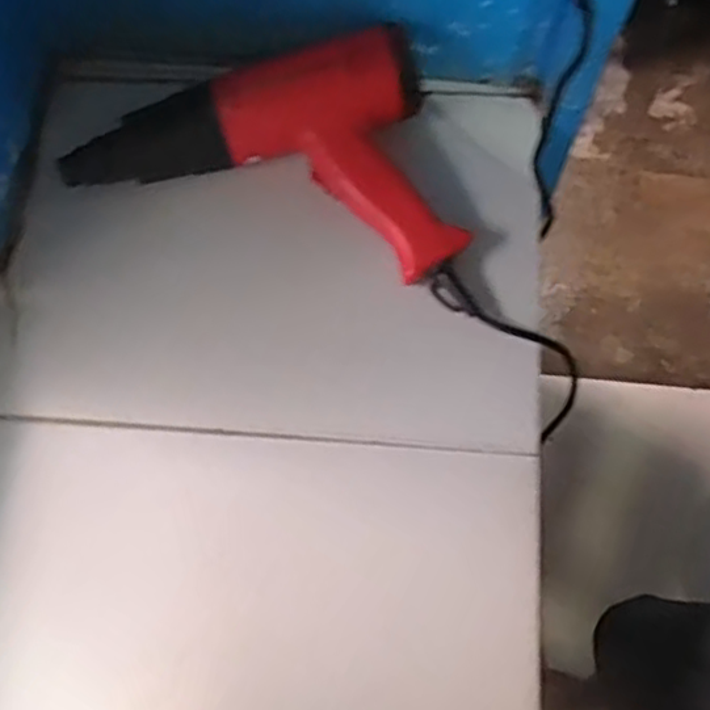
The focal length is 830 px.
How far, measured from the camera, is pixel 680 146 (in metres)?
1.761

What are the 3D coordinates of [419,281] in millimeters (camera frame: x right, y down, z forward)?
(47, -54, 607)

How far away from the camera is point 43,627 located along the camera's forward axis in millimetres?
542

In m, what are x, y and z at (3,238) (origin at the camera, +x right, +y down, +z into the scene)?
(-0.262, -0.087, 0.619)

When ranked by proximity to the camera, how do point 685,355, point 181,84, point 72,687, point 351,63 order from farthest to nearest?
1. point 685,355
2. point 181,84
3. point 351,63
4. point 72,687

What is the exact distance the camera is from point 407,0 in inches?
23.97

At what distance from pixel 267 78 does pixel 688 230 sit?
1.334 m

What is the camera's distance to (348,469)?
1.914ft

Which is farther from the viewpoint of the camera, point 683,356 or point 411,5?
point 683,356

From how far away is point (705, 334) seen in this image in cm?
159.8

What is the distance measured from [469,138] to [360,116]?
10.2cm

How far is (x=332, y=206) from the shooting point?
2.048 ft

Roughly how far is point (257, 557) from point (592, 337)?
114.2 cm

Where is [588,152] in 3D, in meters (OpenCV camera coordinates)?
(0.494, -0.427, 1.748)

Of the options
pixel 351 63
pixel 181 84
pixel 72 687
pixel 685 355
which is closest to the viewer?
pixel 72 687

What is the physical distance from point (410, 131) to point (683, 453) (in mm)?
1005

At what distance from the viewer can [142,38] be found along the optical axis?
0.670m

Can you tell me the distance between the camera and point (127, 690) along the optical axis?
1.738 ft

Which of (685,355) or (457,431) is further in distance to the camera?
(685,355)

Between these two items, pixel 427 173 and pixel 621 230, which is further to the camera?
pixel 621 230

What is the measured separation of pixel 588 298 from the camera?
1.594 m

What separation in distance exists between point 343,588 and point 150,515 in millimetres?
140

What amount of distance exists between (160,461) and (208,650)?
5.06 inches
